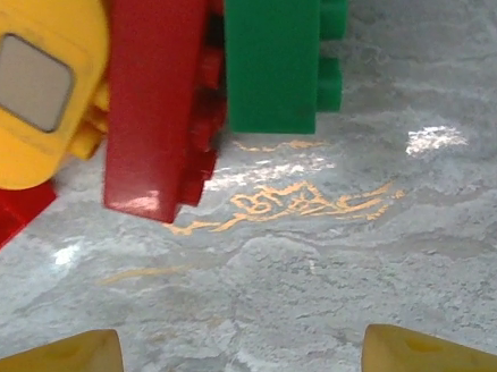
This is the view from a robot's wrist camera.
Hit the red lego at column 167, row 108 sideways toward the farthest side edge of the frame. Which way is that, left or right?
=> right
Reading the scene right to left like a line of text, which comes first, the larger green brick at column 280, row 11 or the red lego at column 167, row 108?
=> the larger green brick
